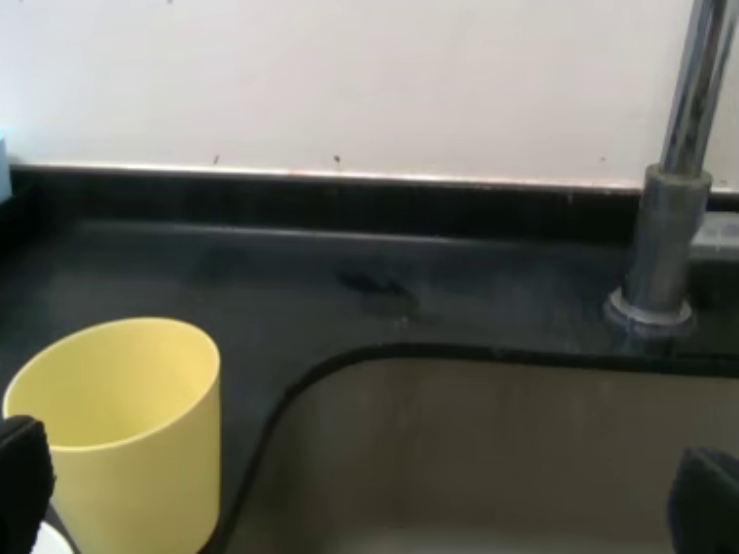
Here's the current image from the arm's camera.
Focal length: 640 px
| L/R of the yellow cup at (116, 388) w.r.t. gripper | Left |
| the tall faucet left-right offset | Right by 18.5 cm |
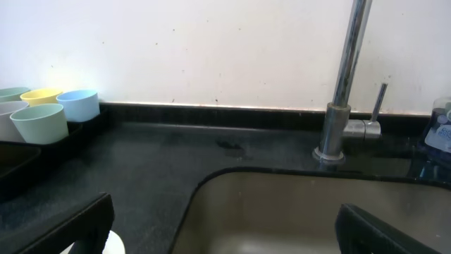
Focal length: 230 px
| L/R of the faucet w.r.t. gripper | Right |
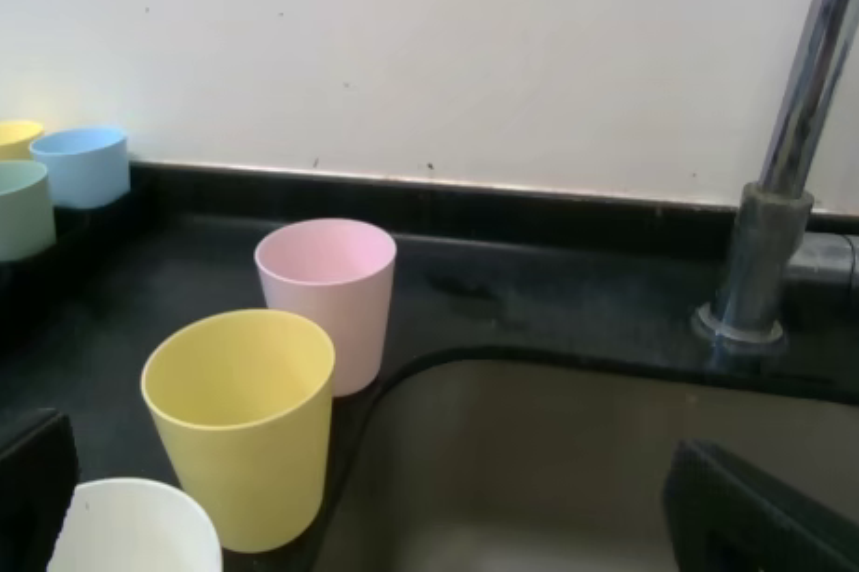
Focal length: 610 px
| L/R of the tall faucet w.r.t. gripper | Right |
